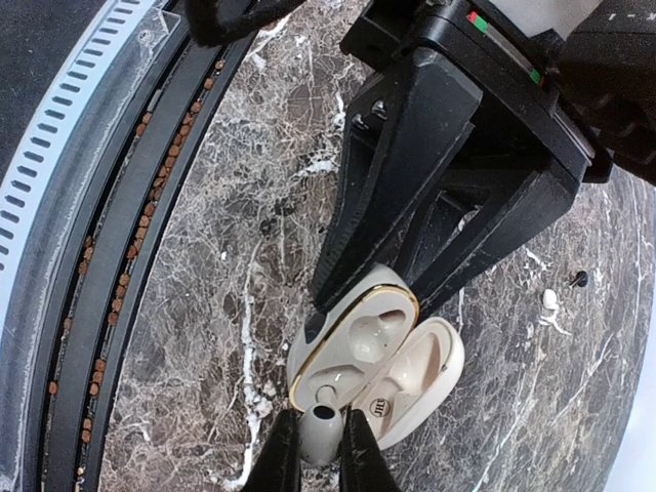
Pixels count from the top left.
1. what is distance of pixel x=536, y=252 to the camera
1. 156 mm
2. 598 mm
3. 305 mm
3
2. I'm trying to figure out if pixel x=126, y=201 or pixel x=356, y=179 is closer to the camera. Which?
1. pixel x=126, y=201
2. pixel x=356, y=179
2
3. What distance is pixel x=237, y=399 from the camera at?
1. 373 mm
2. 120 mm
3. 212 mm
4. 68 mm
3
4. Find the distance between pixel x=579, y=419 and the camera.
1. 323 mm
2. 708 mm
1
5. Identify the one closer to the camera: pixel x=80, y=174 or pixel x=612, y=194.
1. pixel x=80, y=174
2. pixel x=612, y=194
1
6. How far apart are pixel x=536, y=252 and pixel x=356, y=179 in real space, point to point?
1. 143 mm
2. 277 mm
2
